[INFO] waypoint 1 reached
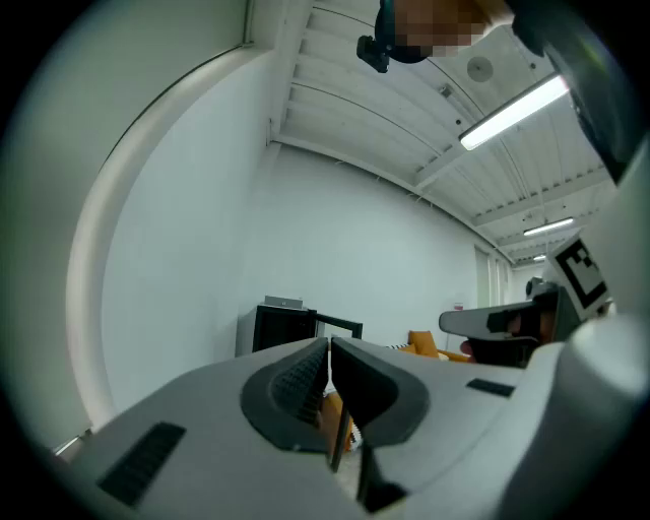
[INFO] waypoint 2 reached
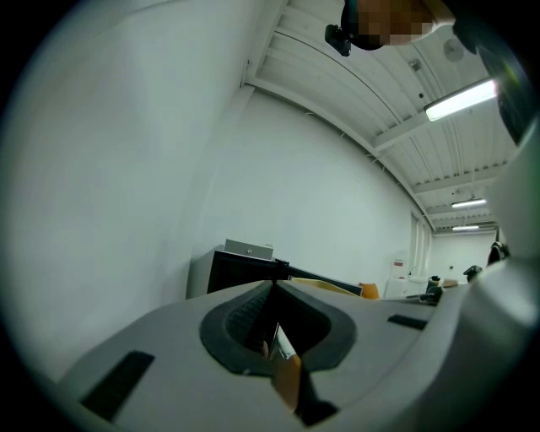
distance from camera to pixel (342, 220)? ~1.33 meters
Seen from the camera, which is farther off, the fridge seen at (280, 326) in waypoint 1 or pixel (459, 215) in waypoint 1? pixel (459, 215) in waypoint 1
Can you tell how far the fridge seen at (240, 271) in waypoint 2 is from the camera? ~0.61 meters
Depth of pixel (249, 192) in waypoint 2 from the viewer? ~1.02 meters
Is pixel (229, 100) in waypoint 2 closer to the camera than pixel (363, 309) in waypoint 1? yes
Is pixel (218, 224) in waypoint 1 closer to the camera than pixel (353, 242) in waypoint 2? yes
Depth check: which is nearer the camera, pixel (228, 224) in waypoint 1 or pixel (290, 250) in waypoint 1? pixel (228, 224) in waypoint 1
